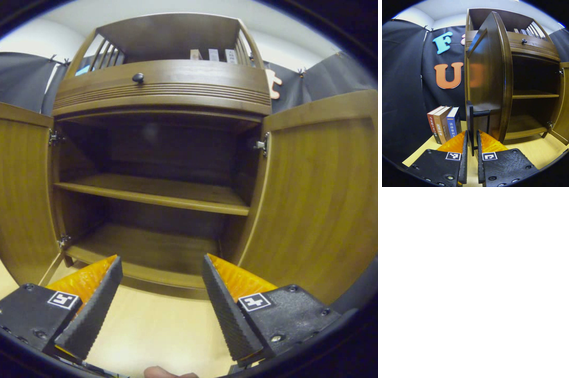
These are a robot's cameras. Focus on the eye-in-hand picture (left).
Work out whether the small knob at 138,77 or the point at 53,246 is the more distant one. the point at 53,246
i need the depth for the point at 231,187 64cm
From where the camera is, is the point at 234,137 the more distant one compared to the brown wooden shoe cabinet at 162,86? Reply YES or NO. YES
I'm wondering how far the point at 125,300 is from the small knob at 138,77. 73cm
